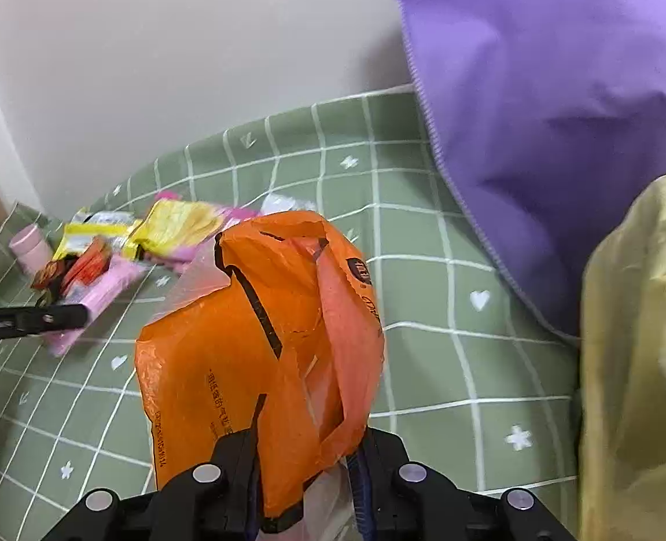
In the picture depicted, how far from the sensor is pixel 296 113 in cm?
32.0

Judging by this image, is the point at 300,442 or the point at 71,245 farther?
the point at 71,245

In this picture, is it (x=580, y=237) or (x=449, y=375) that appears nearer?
(x=449, y=375)

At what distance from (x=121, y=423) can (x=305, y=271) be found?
0.619 feet

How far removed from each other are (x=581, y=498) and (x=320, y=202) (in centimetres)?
27.3

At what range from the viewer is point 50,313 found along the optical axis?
0.187m

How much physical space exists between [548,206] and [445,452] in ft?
0.659

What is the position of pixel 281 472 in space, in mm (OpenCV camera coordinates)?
(-13, 51, 81)

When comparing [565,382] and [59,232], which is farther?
[59,232]

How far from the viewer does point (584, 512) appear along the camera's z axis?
0.103 meters

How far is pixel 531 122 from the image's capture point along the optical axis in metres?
0.223

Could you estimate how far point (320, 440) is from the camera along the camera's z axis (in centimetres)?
8.5

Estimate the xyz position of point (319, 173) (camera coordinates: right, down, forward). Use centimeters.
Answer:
(-1.1, -8.8, 31.9)

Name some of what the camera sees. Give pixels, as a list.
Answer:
- orange bag (260, 345)

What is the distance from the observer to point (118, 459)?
0.589 ft

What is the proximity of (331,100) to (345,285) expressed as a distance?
10.21 inches

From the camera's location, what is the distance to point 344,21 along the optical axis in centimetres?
27.4

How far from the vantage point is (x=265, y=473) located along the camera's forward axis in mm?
81
